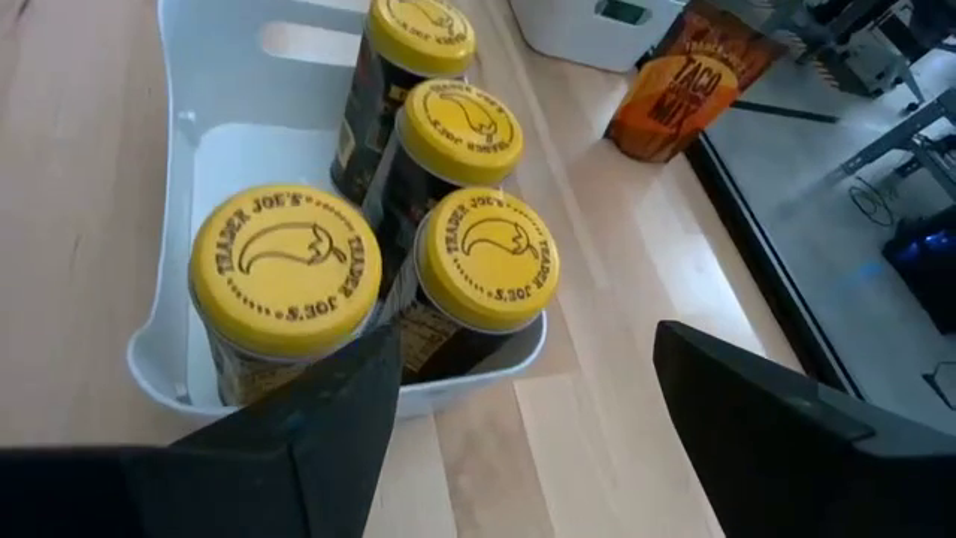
Query: State the position of the red-orange packet relative to the fingertips of the gripper as x, y, z values in cm, with the camera axes being x right, y down, z forward.
Result: [15.8, -17.2, 23.7]
Query: What move, in cm along the camera axes (x right, y down, z forward), would bring the gripper's fingertips exactly to the yellow lid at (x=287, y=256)?
Result: [-6.2, -2.2, 2.0]
Query: what's the x/y/z offset of the small round spice jar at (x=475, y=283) from the fingertips in cm? camera axes: x right, y down, z forward
Result: [-1.2, -1.4, 3.9]
